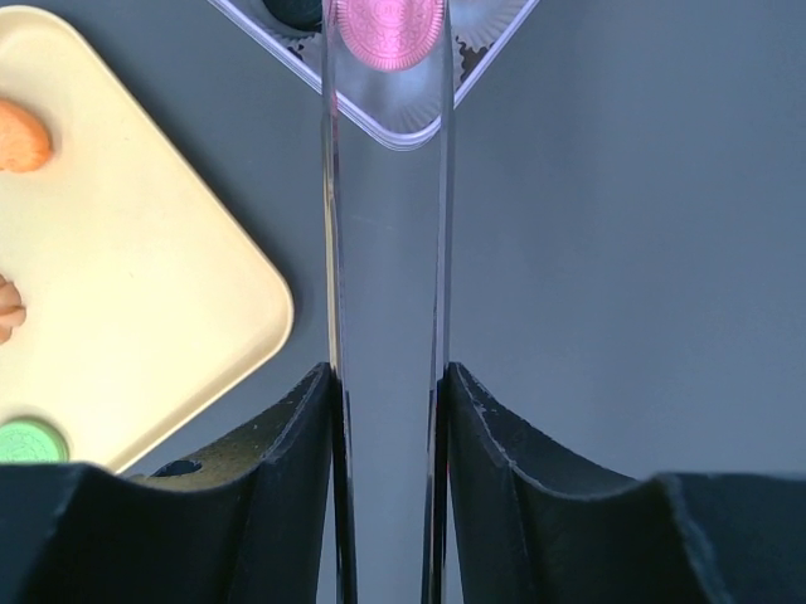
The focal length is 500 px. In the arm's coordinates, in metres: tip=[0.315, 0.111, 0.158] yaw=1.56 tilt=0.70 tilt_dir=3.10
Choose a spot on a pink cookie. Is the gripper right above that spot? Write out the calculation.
Pink cookie: pixel (391, 34)
Going straight down, the gripper lands at: (387, 297)
Gap right in the picture: about 0.000 m
Gap up in the picture: about 0.102 m
Picture right, in the arm's axes = (cos(yaw), sin(yaw)) = (cos(1.56), sin(1.56)) = (0.011, 1.000)
Picture up, in the arm's axes = (-sin(yaw), cos(yaw)) = (-1.000, 0.011)
Move = gap right * picture right + gap up * picture up = 0.000 * (0.011, 1.000) + 0.102 * (-1.000, 0.011) = (-0.102, 0.001) m
Target = tip + move = (0.315, 0.111) + (-0.102, 0.001) = (0.213, 0.112) m
Distance to move = sqrt((-0.102)^2 + 0.001^2) = 0.102 m
Lined up (within 0.02 m)? 0.102 >= 0.02, so no
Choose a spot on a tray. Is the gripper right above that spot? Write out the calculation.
Tray: pixel (158, 307)
Going straight down, the gripper lands at: (387, 297)
Gap right in the picture: about -0.134 m
Gap up in the picture: about -0.006 m
Picture right, in the arm's axes = (cos(yaw), sin(yaw)) = (cos(1.56), sin(1.56)) = (0.011, 1.000)
Picture up, in the arm's axes = (-sin(yaw), cos(yaw)) = (-1.000, 0.011)
Move = gap right * picture right + gap up * picture up = -0.134 * (0.011, 1.000) + (-0.006) * (-1.000, 0.011) = (0.005, -0.134) m
Target = tip + move = (0.315, 0.111) + (0.005, -0.134) = (0.320, -0.023) m
Distance to move = sqrt(0.005^2 + (-0.134)^2) = 0.134 m
Lined up (within 0.02 m)? 0.134 >= 0.02, so no
